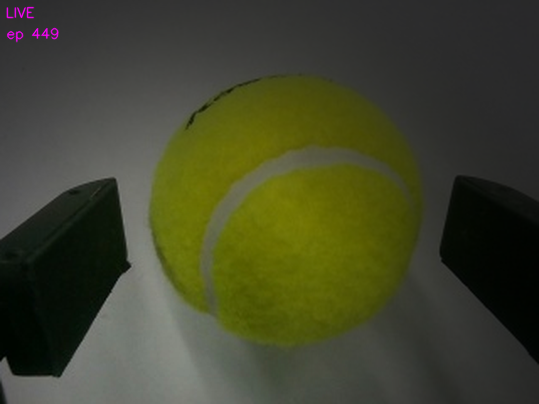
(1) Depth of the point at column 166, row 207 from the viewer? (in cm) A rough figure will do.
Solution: 8 cm
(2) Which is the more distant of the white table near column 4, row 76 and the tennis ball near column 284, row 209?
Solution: the white table
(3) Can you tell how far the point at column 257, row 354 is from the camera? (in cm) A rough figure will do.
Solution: 12 cm
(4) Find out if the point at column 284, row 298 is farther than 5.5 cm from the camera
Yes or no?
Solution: yes
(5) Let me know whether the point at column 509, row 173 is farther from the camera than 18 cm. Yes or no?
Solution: no
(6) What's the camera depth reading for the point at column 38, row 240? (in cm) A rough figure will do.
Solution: 7 cm
